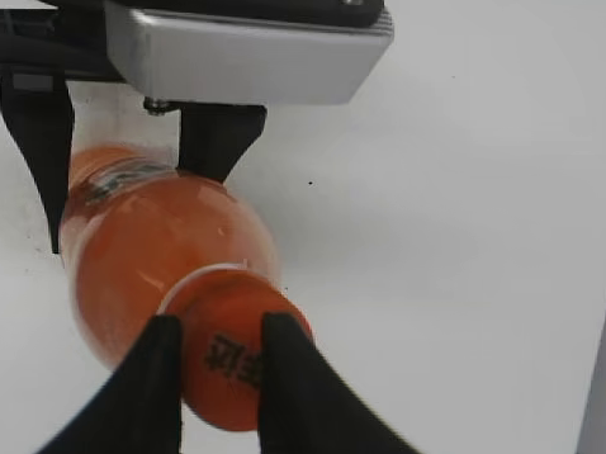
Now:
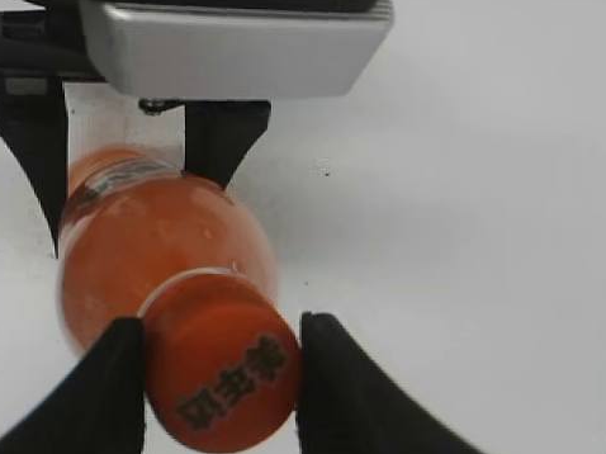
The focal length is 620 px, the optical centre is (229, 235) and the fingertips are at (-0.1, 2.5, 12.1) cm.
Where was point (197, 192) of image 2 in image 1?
[203, 191]
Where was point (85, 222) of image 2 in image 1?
[99, 219]
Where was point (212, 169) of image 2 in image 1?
[209, 169]
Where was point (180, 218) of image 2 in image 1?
[192, 217]
